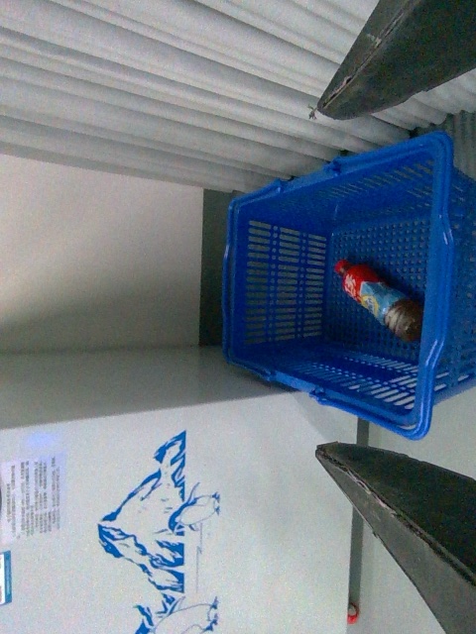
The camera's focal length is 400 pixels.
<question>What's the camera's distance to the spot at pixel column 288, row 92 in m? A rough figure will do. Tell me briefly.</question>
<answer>0.54 metres or so.</answer>
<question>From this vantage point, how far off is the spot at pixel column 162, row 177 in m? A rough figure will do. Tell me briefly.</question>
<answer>It's roughly 0.89 metres from the lens.</answer>
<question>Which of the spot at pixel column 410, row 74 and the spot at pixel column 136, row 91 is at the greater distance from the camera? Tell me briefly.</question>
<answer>I'd go with the spot at pixel column 136, row 91.</answer>
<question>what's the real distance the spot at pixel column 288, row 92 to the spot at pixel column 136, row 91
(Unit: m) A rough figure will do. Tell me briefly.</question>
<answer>approx 0.21 metres</answer>
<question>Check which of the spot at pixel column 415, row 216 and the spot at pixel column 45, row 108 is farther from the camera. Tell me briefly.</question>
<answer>Looks like the spot at pixel column 415, row 216.</answer>
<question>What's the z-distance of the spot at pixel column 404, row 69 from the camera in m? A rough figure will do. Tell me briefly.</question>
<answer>About 0.08 metres.</answer>
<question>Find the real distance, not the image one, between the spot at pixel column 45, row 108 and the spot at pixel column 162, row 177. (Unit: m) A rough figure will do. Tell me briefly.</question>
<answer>About 0.34 metres apart.</answer>
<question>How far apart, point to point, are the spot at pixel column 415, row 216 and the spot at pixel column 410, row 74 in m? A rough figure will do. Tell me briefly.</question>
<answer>About 0.66 metres, straight-line.</answer>
